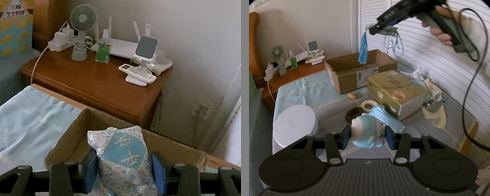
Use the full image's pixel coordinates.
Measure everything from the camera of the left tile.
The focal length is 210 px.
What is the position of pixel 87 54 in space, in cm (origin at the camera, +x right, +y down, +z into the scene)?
(-13.5, -17.7, 83.7)

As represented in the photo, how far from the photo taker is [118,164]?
118 mm

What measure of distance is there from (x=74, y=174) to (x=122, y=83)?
24.40 inches

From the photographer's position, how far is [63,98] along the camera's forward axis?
507mm

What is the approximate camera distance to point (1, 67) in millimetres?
720

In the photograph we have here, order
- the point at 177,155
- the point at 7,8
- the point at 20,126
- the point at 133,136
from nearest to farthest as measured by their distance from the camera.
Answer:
the point at 133,136 < the point at 177,155 < the point at 20,126 < the point at 7,8

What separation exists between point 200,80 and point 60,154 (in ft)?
2.453

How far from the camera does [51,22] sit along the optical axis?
82.9 cm

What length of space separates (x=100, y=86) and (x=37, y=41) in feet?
1.376

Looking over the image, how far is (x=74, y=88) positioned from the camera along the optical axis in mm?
643

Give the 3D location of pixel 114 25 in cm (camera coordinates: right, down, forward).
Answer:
(-2.9, -33.1, 92.1)

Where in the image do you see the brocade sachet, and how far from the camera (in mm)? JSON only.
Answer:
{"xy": [126, 163], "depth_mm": 119}

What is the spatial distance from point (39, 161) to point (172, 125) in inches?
32.58

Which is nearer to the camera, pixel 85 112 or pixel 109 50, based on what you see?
pixel 85 112

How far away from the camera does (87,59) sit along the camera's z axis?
80.3 centimetres

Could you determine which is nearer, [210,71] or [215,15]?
[215,15]

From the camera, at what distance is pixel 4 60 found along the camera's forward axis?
0.756 m

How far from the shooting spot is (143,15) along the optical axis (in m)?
0.851
